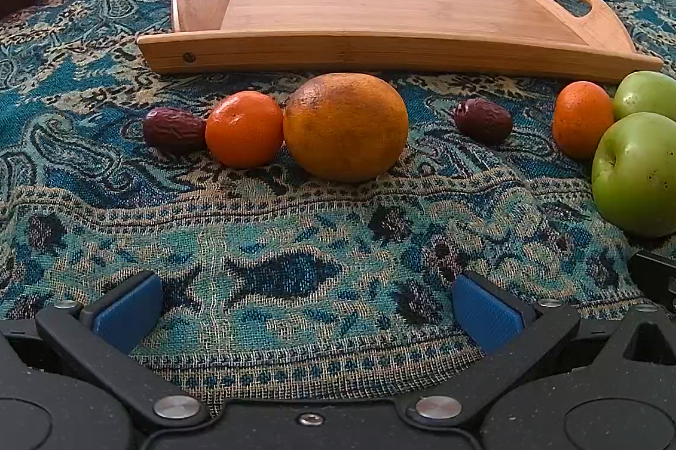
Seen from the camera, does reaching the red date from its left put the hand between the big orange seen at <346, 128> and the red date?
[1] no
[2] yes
1
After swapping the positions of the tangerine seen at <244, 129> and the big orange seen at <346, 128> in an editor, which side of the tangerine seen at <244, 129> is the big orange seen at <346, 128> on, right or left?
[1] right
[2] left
2
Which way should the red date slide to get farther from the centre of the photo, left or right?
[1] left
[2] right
1
